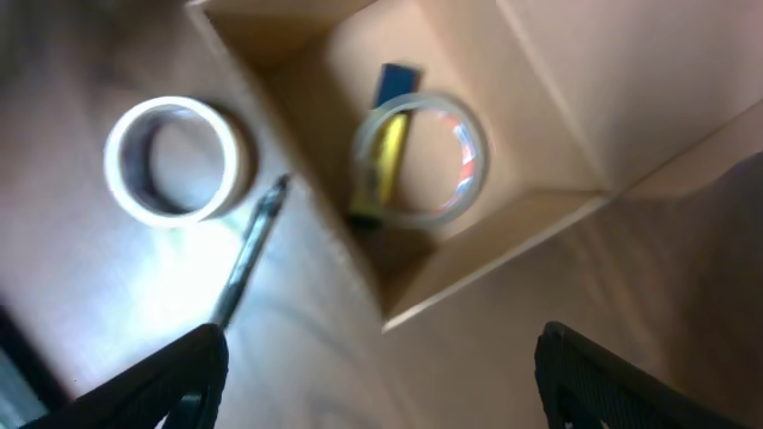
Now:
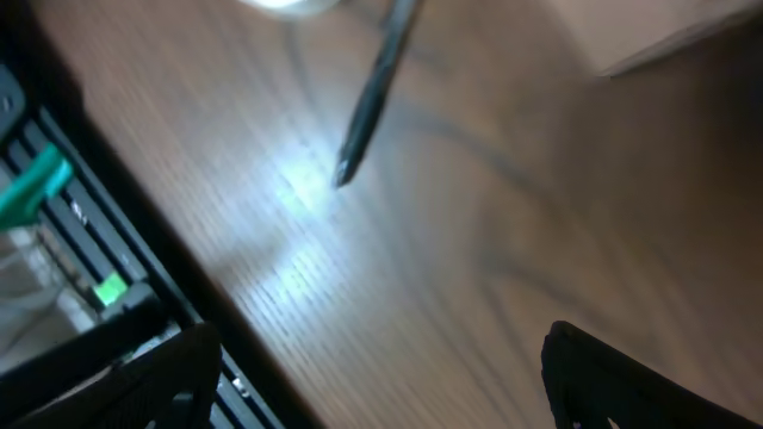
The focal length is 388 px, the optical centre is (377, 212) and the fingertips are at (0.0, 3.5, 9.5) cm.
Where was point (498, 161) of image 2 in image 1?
[324, 334]
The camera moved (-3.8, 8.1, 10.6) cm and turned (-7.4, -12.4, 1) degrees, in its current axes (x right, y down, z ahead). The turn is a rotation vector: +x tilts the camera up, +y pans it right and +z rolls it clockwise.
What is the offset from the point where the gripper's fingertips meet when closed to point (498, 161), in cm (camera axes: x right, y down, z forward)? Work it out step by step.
Same point in image 1: (324, 334)
Lens distortion: small
With the camera's turn undone = (324, 334) rotated by (7.4, 12.4, -1) degrees = (410, 280)
Shift in y = 280 - 161 = 119 px
Pixels from centre = 280 - 212 = 68 px
Depth = (focal length × move down - pixels from centre × move ahead) / shift = (388 × 8.1 - 68 × 10.6) / 119 = (3142.8 - 720.8) / 119 = 2422 / 119 = 20.4 cm
Right of the camera = (x - centre x) × depth / focal length = (498 - 377) × 20.4 / 388 = 6.4 cm
Down from the camera = (y - centre y) × depth / focal length = (161 - 212) × 20.4 / 388 = -2.7 cm
Offset = (right, down, depth) - fingertips = (6.4, -2.7, 20.4) - (0.0, 3.5, 9.5) = (6.4, -6.2, 10.9) cm
Between the fingers? no
